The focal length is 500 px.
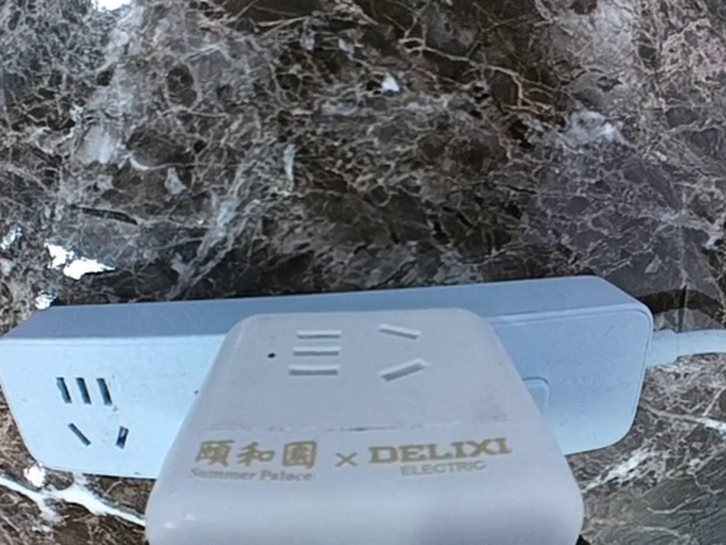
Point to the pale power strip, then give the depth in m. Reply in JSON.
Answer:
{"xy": [93, 389], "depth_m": 0.109}

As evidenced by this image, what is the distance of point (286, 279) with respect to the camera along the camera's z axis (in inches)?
5.14

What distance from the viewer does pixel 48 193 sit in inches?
4.73

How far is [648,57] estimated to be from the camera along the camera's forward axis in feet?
0.37

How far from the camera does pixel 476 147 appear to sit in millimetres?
120

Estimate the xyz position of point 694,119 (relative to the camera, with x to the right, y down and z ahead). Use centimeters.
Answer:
(9.7, -4.4, 11.8)

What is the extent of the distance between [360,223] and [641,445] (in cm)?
13.2

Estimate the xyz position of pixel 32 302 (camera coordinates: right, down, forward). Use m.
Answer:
(-0.102, 0.010, 0.131)

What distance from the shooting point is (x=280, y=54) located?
0.365 feet

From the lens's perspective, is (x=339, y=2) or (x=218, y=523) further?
(x=339, y=2)

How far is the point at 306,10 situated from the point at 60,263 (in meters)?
0.10

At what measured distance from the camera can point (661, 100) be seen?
0.12 meters

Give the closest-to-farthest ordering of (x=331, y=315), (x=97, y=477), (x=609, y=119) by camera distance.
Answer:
(x=331, y=315) < (x=609, y=119) < (x=97, y=477)

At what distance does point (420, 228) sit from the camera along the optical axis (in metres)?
0.13

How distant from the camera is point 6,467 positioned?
0.15 metres

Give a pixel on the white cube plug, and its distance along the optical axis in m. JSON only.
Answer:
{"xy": [360, 447], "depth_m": 0.061}

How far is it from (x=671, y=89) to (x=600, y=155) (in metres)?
0.03
